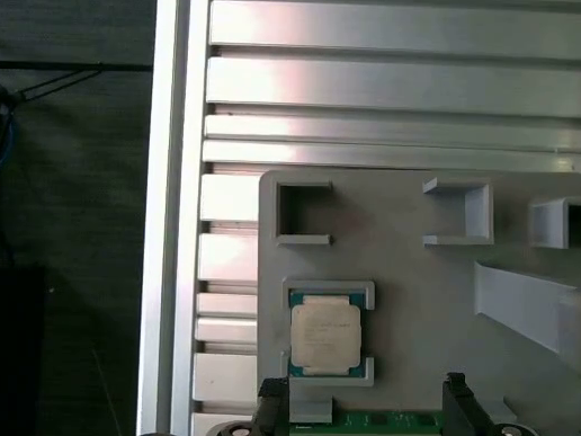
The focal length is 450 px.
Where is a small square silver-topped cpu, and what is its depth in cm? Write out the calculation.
Position in the image: (324, 322)
Endpoints: (325, 295), (325, 374)
Apparent size = 374 - 295 = 79 px
Real size ≈ 4.9 cm
Depth = focal length × real size / apparent size = 450 × 4.9 / 79 = 27.9 cm
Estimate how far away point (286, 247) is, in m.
0.29
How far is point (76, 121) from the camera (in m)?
1.18
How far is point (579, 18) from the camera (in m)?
0.30
